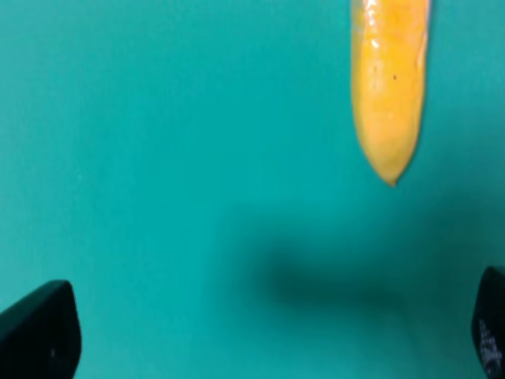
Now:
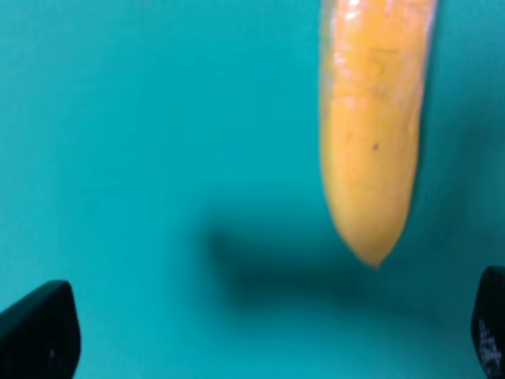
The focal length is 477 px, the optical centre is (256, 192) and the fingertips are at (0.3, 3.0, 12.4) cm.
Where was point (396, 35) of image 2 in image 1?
out of view
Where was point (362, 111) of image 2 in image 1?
[384, 51]
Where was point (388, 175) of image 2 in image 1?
[403, 100]
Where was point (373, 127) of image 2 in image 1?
[393, 62]
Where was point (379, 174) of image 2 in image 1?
[397, 99]
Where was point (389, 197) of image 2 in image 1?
[404, 117]
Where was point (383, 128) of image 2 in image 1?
[399, 63]
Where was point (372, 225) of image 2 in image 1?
[391, 141]
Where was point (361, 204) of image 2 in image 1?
[383, 123]
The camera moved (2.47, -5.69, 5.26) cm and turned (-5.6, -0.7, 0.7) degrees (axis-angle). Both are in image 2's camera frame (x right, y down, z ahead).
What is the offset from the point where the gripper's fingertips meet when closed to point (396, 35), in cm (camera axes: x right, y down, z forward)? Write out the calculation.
In image 1: out of view, so can't triangulate
Estimated depth ≈ 14.4 cm
Right of the camera = (x - centre x) · depth / focal length = (396 - 256) · 14.4 / 477 = 4.2 cm
Down from the camera = (y - centre y) · depth / focal length = (35 - 192) · 14.4 / 477 = -4.7 cm
From the fingertips = (right, down, depth) - fingertips = (4.2, -4.7, 14.4) - (0.3, 3.0, 12.4) = (3.9, -7.7, 2.0) cm
Between the fingers? no
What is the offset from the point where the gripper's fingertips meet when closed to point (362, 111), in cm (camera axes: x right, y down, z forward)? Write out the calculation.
In image 1: (384, 51)
Lens distortion: small
With the camera's turn undone = (384, 51) rotated by (5.6, 0.7, -0.7) degrees = (393, -4)
Shift in y = -4 - 111 = -115 px
Pixels from centre = -4 - 192 = -196 px
Depth = (focal length · move down - pixels from centre · move ahead) / shift = (477 · (-5.69) - (-196) · 5.26) / (-115) = (-2714.13 - (-1030.96)) / (-115) = -1683.17 / (-115) = 14.6 cm
Right of the camera = (x - centre x) · depth / focal length = (362 - 256) · 14.6 / 477 = 3.2 cm
Down from the camera = (y - centre y) · depth / focal length = (111 - 192) · 14.6 / 477 = -2.5 cm
From the fingertips = (right, down, depth) - fingertips = (3.2, -2.5, 14.6) - (0.3, 3.0, 12.4) = (2.9, -5.5, 2.2) cm
Between the fingers? no
